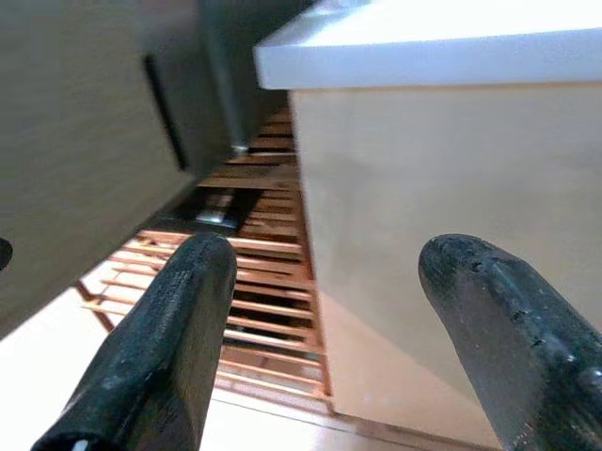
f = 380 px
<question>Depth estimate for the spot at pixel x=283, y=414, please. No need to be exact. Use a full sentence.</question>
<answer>The z-distance from the camera to the spot at pixel x=283, y=414 is 89 centimetres.</answer>
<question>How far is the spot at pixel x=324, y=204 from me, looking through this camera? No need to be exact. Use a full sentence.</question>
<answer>In this image, the depth of the spot at pixel x=324, y=204 is roughly 43 centimetres.</answer>
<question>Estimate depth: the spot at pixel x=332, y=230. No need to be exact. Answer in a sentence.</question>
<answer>The distance from the camera to the spot at pixel x=332, y=230 comes out to 46 centimetres.</answer>
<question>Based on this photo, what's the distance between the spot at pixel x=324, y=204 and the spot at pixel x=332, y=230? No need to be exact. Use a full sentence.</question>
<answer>The distance separating the spot at pixel x=324, y=204 and the spot at pixel x=332, y=230 is roughly 4 centimetres.</answer>
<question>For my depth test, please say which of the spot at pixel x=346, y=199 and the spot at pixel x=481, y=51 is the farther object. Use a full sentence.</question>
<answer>In this photo, of the spot at pixel x=346, y=199 and the spot at pixel x=481, y=51, the more distant one is the spot at pixel x=346, y=199.</answer>
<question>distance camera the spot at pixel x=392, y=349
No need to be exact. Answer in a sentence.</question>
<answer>The distance from the camera to the spot at pixel x=392, y=349 comes out to 59 centimetres.</answer>
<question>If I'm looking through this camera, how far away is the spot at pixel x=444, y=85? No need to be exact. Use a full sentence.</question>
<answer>The camera is separated from the spot at pixel x=444, y=85 by 30 centimetres.</answer>
